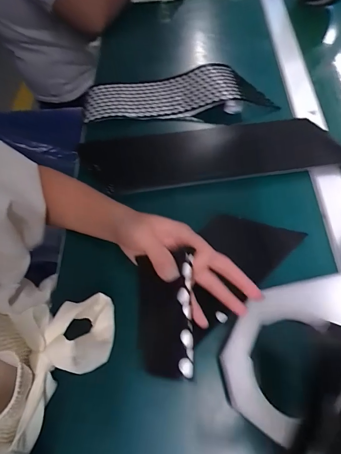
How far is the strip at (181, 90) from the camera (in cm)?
52.4
